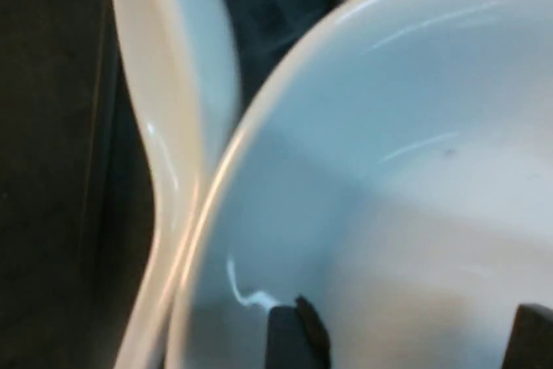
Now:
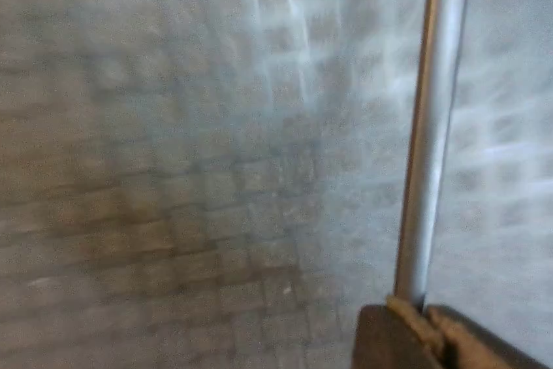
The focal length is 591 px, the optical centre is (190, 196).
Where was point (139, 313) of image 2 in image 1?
out of view
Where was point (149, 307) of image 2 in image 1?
out of view
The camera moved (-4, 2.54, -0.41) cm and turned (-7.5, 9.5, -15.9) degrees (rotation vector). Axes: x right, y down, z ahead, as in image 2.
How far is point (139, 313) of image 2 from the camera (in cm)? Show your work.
Same point in image 1: out of view, so can't triangulate
Depth by eye ≈ 18.3 cm
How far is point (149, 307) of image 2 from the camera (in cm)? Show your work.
Same point in image 1: out of view, so can't triangulate
Depth by eye ≈ 18.2 cm
